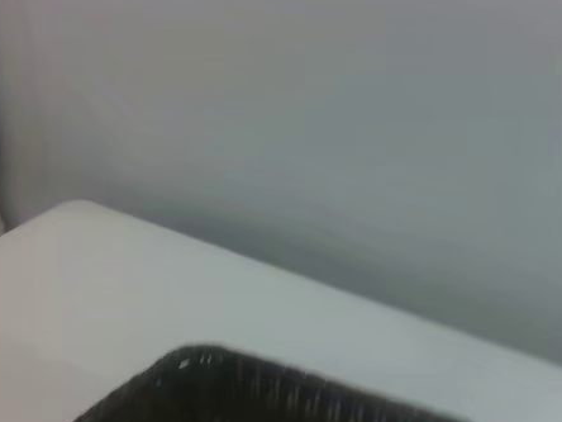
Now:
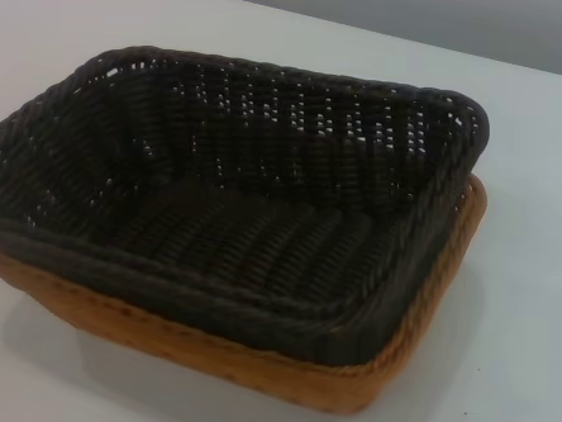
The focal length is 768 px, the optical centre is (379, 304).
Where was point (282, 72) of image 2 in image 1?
[325, 383]
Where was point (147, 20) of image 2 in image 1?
[213, 292]
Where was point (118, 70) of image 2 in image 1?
[188, 363]
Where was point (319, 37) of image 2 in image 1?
[356, 319]
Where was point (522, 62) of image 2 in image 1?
[528, 354]
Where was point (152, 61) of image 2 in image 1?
[219, 359]
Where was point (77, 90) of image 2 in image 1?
[157, 382]
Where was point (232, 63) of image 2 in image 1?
[284, 370]
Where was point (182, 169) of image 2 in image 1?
out of view
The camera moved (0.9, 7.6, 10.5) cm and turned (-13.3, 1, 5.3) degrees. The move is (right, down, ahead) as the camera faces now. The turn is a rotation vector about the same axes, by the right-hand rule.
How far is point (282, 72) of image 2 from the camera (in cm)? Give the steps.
Same point in image 1: (325, 383)
Lens distortion: small
With the camera's turn undone = (325, 383) rotated by (13.3, -1, -5.3) degrees = (311, 209)
Disparity in y = 209 - 72 = 137 px
Pixels from centre = 209 - 304 = -95 px
Depth = (focal length · move down - pixels from centre · move ahead) / disparity = (768 · 7.6 - (-95) · 10.5) / 137 = (5836.8 - (-997.5)) / 137 = 6834.3 / 137 = 49.9 cm
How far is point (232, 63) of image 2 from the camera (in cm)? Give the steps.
Same point in image 1: (284, 370)
Lens distortion: small
With the camera's turn undone = (284, 370) rotated by (13.3, -1, -5.3) degrees = (268, 200)
Disparity in y = 200 - 63 = 137 px
Pixels from centre = 200 - 304 = -104 px
Depth = (focal length · move down - pixels from centre · move ahead) / disparity = (768 · 7.6 - (-104) · 10.5) / 137 = (5836.8 - (-1092)) / 137 = 6928.8 / 137 = 50.6 cm
